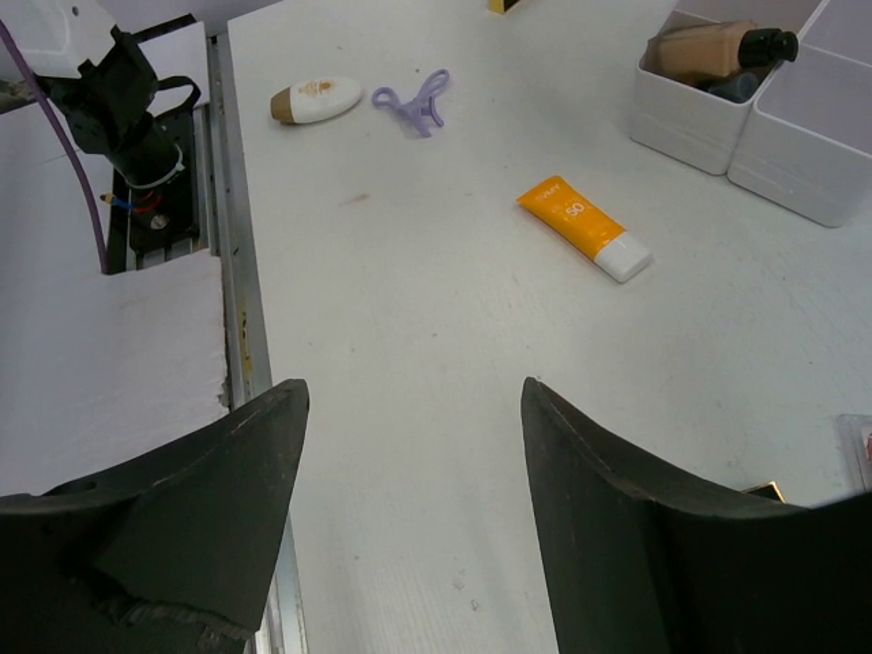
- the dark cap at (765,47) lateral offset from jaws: Right: 22.7 centimetres
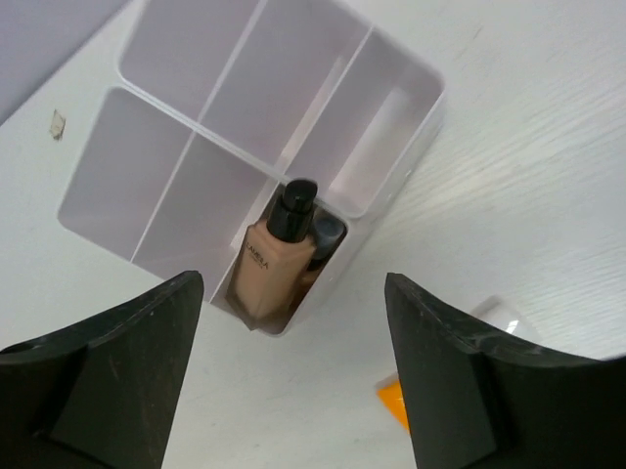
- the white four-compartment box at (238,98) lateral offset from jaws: Left: 3.5 centimetres
